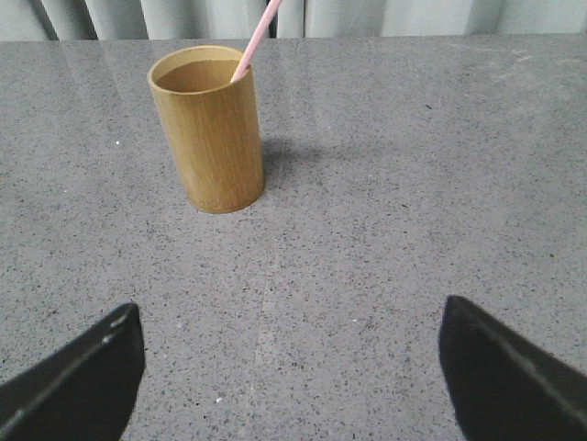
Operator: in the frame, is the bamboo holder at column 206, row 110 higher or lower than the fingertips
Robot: higher
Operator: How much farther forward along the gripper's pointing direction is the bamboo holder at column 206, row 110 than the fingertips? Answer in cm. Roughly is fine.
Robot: 25 centimeters
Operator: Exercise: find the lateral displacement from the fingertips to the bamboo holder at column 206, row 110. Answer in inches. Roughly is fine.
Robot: 3 inches to the left
